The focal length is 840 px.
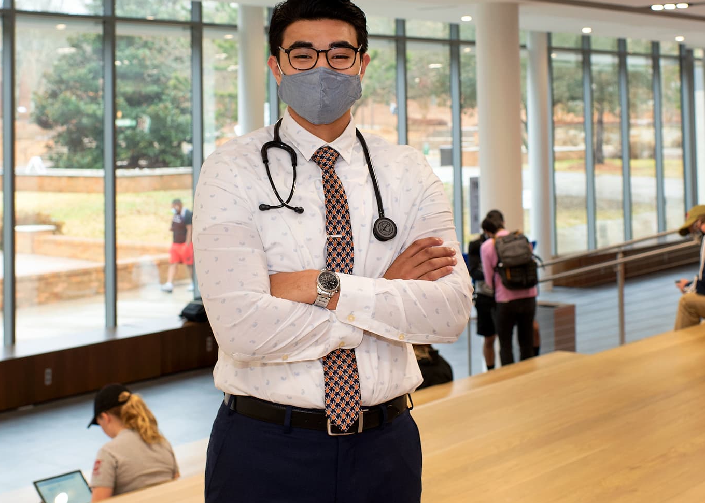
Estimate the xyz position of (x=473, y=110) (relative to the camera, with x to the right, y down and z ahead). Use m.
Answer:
(2.14, -2.50, 14.77)

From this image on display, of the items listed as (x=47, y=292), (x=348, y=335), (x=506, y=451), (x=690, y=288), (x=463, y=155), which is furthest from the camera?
(x=463, y=155)

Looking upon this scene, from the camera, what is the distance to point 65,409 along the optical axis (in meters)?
8.61

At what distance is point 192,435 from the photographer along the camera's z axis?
24.8ft

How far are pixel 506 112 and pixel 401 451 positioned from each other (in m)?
9.47

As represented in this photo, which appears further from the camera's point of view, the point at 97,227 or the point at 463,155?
the point at 463,155

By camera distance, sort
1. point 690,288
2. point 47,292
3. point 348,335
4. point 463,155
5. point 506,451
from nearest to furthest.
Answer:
point 348,335
point 506,451
point 690,288
point 47,292
point 463,155

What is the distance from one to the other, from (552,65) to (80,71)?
9347mm

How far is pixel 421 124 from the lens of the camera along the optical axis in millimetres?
14074

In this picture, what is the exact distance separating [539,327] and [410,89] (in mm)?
5862

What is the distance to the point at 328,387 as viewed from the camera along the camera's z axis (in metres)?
1.82

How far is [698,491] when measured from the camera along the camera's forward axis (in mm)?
3309

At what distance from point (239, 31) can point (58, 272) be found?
4.00 meters

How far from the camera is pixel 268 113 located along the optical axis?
12098 millimetres

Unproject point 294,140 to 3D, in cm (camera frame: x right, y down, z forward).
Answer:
(-14, -26, 196)

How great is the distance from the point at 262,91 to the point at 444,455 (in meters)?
8.22

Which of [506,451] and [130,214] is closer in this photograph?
[506,451]

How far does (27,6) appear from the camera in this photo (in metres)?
9.74

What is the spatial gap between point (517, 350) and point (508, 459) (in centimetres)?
527

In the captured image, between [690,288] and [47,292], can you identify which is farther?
[47,292]

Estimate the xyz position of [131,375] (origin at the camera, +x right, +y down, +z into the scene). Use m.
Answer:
(-2.51, 1.41, 9.55)

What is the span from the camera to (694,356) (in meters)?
5.80

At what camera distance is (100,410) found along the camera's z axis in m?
4.70
